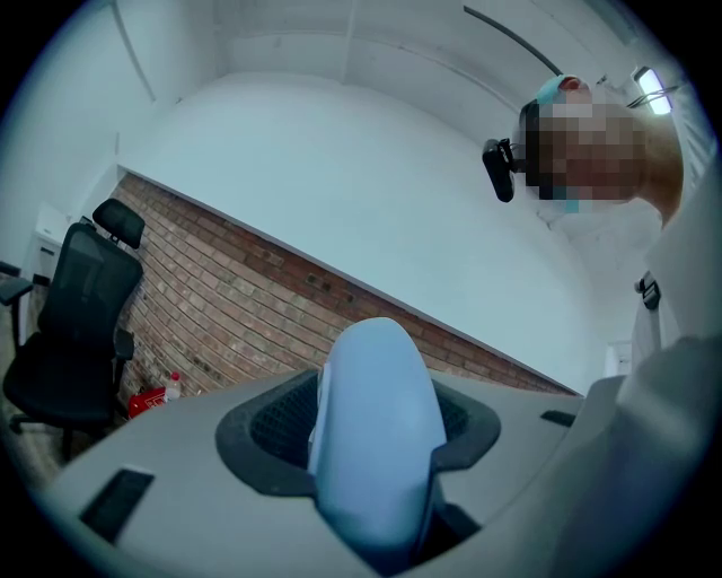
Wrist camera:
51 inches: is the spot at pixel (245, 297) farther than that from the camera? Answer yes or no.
No

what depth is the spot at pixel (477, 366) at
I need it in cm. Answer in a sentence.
The camera is separated from the spot at pixel (477, 366) by 83.5 centimeters.

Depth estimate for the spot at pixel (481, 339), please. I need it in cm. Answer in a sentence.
The camera is separated from the spot at pixel (481, 339) by 72.3 centimeters.

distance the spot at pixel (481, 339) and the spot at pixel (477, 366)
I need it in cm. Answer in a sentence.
The segment joining the spot at pixel (481, 339) and the spot at pixel (477, 366) has a length of 25.2 centimeters.

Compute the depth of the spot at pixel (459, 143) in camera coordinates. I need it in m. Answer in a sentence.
In this image, the depth of the spot at pixel (459, 143) is roughly 1.102 meters.

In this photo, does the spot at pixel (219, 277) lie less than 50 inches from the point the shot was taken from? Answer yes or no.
Yes

